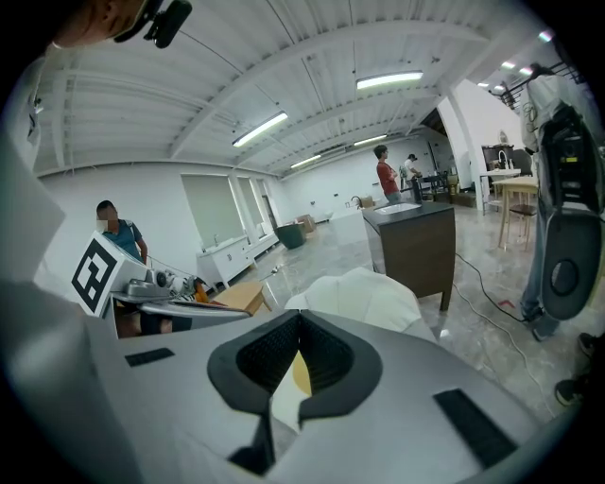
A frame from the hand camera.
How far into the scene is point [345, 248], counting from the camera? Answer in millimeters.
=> 2683 mm.
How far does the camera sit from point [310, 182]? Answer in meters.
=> 5.140 m.
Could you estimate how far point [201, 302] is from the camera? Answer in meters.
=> 1.660 m.
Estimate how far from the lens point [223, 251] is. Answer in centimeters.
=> 244.9 cm.
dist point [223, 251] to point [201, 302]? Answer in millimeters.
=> 1019 mm.
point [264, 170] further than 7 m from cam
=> No.
